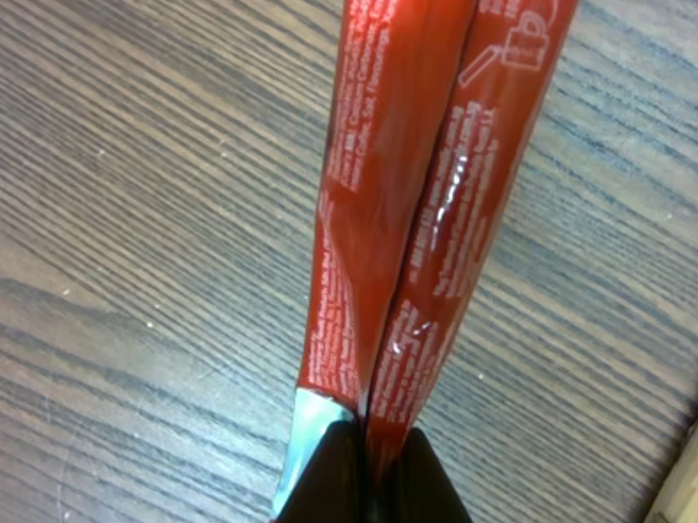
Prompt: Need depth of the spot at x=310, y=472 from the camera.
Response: 0.08 m.

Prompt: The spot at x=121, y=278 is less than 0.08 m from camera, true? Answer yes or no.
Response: No.

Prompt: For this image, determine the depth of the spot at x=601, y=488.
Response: 0.17 m.

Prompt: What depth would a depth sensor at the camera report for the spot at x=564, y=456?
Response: 0.17 m.

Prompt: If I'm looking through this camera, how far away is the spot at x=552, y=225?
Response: 0.16 m.

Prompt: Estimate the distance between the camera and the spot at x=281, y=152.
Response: 0.18 m.

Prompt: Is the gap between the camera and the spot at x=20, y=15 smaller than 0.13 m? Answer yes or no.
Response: No.

